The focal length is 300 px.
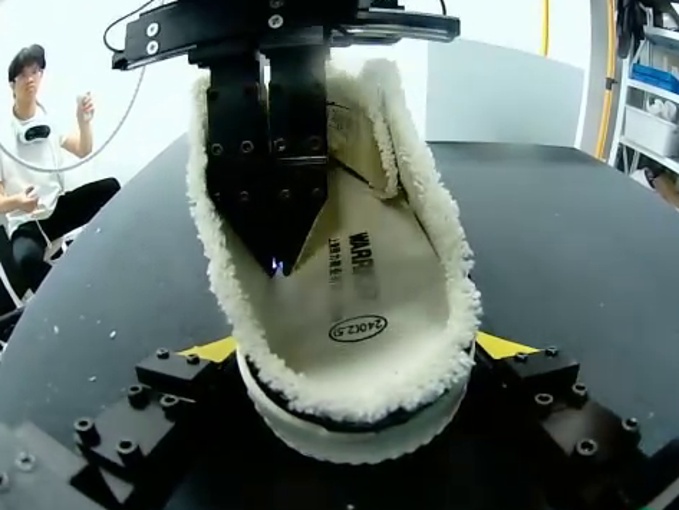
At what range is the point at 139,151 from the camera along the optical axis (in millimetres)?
1346

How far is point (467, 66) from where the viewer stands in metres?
0.292

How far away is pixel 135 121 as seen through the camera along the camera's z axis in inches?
48.85

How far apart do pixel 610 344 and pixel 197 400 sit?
0.554 ft

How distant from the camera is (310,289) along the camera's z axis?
10.5 cm

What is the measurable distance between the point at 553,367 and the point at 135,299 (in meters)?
0.190

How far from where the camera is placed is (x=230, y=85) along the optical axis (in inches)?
3.34

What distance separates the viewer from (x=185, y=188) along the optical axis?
0.271m

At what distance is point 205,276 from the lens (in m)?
0.158

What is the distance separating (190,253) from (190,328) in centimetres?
6.6

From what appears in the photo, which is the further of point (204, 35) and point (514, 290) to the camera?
point (514, 290)

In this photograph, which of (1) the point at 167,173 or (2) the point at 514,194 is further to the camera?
(1) the point at 167,173

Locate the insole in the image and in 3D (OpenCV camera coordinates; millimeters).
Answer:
[365, 305], at (8, 17, 99)

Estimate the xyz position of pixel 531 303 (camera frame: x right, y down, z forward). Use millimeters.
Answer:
(96, 27, 128)

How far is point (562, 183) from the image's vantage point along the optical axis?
0.249 meters

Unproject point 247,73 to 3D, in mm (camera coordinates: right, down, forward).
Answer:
(-32, -59, 83)

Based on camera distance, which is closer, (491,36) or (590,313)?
(590,313)

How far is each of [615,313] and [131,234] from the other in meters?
0.334
